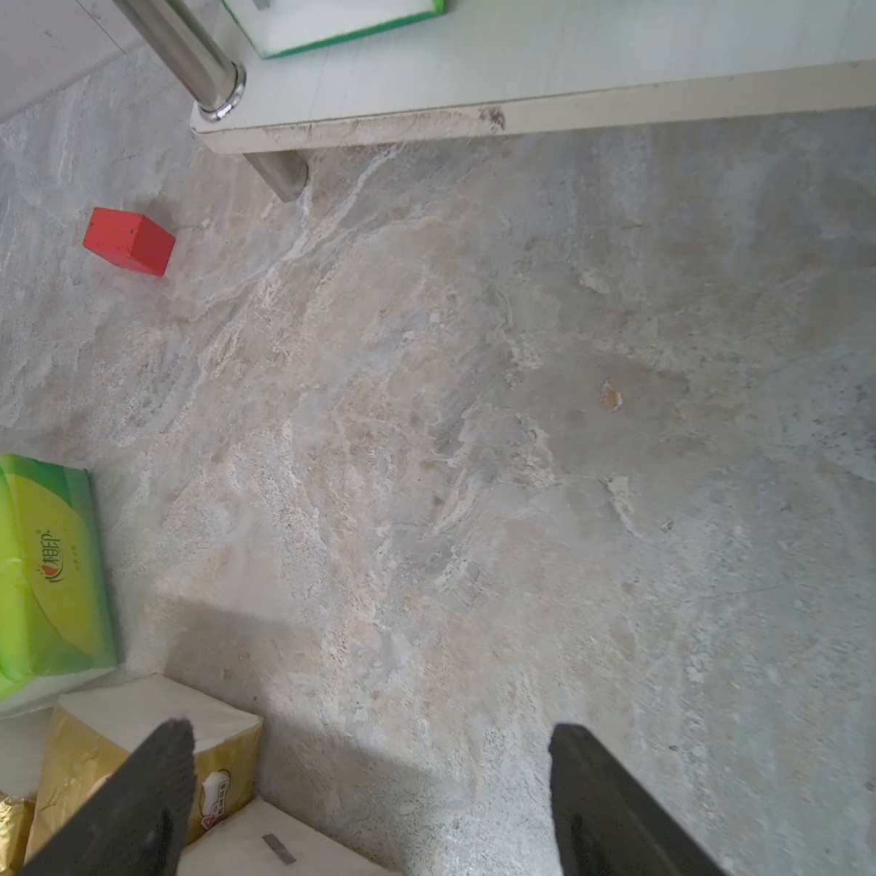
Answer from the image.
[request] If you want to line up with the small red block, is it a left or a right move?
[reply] Looks like left.
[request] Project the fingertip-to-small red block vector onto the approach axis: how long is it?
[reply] 31.0 cm.
